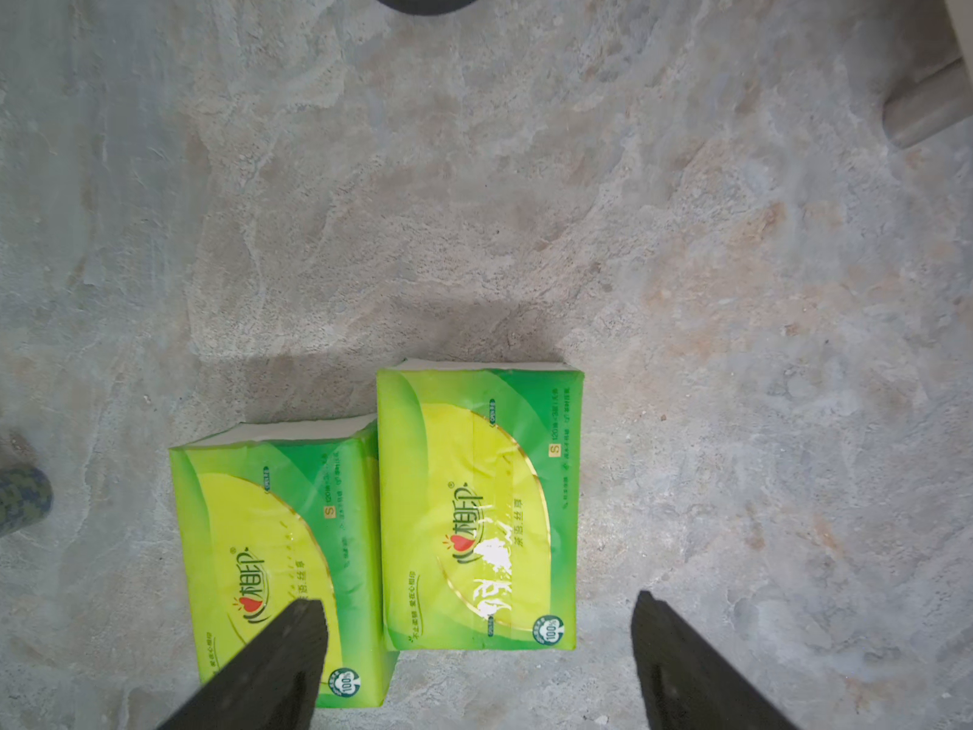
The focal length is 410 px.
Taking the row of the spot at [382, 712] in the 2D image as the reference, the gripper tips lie above it.
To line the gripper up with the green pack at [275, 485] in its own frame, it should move 3.8 inches to the left and 1.5 inches down.
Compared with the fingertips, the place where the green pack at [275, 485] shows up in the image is higher.
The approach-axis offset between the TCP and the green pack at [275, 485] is 3.5 inches.
